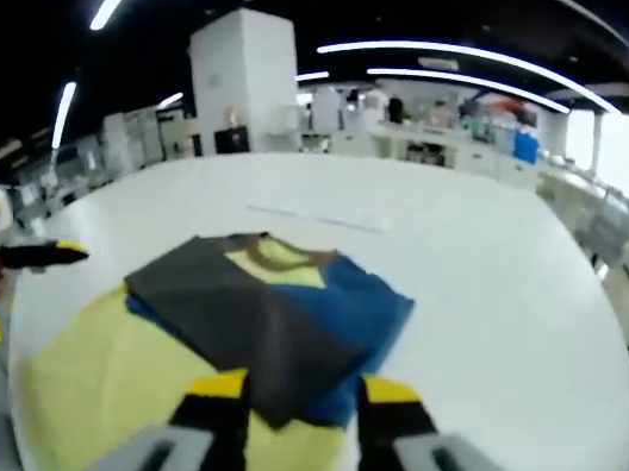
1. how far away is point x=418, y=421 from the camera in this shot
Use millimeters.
about 61 mm
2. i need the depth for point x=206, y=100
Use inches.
about 112.5 in
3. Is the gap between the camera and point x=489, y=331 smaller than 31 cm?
yes
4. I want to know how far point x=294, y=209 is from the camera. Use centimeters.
about 46.5 cm
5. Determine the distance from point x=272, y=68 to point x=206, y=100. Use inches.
about 39.0 in
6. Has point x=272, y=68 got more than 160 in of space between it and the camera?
no
